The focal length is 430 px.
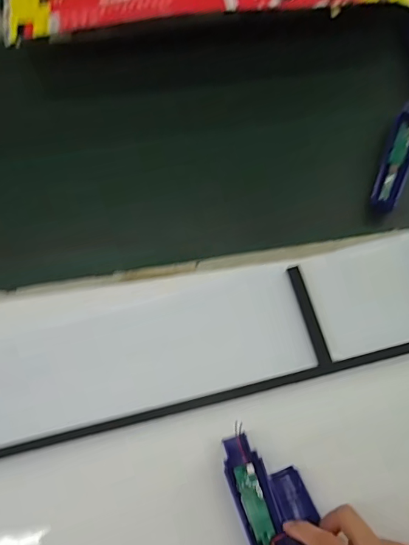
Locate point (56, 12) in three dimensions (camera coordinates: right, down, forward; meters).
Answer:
(-0.186, -0.323, 0.621)

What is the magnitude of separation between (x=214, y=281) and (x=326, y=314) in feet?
0.45

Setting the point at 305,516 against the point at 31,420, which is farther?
the point at 31,420

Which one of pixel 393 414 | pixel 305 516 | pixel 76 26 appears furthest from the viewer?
pixel 76 26

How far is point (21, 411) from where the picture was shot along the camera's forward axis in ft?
1.54

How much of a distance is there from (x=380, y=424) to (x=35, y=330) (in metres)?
0.40

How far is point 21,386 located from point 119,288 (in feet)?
0.51

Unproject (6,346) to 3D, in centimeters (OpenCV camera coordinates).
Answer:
(-21.6, 8.4, 47.6)

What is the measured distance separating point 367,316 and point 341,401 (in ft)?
0.33

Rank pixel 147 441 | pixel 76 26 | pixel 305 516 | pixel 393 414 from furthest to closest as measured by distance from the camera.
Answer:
1. pixel 76 26
2. pixel 147 441
3. pixel 393 414
4. pixel 305 516

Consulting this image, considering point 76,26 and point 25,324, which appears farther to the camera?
point 76,26

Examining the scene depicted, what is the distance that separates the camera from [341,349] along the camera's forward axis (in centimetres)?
46.9

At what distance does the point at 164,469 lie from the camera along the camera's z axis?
1.592 ft

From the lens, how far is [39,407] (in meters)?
0.48

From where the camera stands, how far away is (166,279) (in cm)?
53.0

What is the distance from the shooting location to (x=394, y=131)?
2.022 feet

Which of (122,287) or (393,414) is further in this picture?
(122,287)

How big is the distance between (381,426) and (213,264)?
0.879ft

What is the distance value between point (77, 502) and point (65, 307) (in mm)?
218

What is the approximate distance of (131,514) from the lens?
1.491 ft

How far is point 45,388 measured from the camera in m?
0.48

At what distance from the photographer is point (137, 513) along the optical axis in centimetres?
45.6

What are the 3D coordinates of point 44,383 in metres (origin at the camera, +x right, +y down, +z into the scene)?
(-0.181, 0.128, 0.486)
